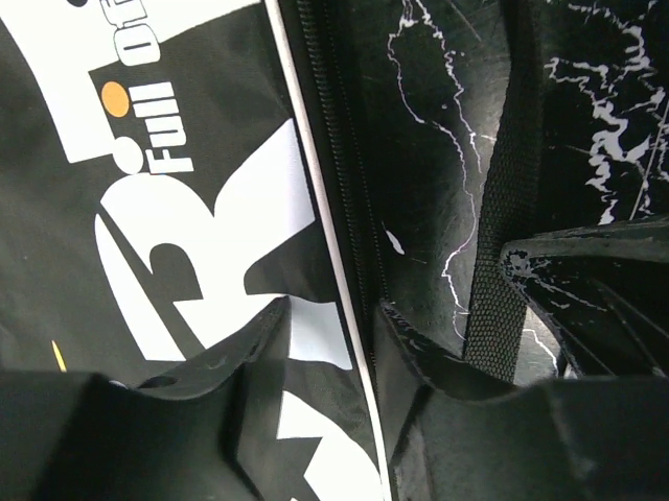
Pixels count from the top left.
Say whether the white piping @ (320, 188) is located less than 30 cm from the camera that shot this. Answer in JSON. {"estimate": true}
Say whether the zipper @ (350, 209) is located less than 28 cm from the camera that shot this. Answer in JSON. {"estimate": true}
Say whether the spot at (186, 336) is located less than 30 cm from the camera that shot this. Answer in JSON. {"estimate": true}
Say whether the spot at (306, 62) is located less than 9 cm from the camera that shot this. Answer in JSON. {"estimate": false}
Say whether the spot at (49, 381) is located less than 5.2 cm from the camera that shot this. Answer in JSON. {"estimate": true}
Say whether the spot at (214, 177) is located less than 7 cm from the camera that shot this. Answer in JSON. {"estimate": false}
